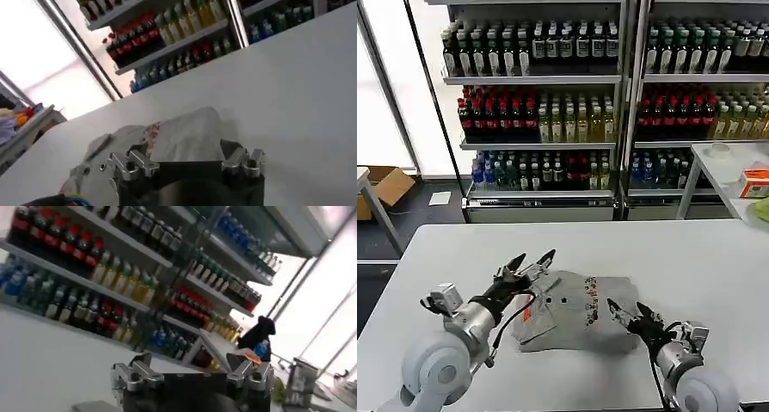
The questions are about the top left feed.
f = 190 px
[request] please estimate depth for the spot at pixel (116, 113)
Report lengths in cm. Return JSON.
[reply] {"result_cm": 56.6}
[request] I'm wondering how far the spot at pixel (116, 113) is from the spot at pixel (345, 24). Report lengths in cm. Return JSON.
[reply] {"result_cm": 59.3}
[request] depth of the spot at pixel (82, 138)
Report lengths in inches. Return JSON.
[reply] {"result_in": 20.9}
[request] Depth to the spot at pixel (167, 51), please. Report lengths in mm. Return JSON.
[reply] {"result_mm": 1282}
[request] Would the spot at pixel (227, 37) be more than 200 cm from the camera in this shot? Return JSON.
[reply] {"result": false}
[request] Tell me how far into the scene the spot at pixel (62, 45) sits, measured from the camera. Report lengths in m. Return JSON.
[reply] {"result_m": 2.068}
